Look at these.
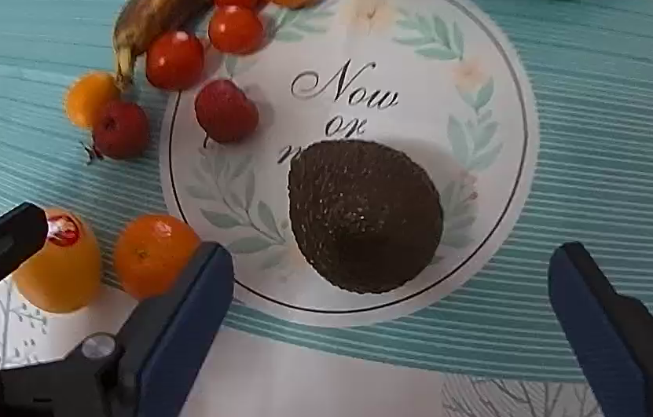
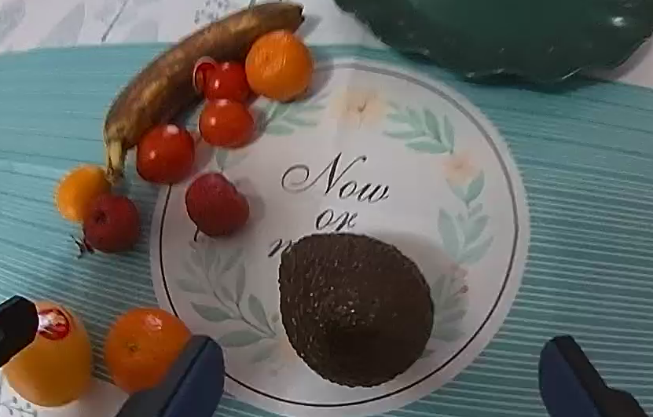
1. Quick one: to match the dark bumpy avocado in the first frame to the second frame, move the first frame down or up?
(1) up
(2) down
(2)
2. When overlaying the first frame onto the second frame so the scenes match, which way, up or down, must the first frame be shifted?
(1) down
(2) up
(1)
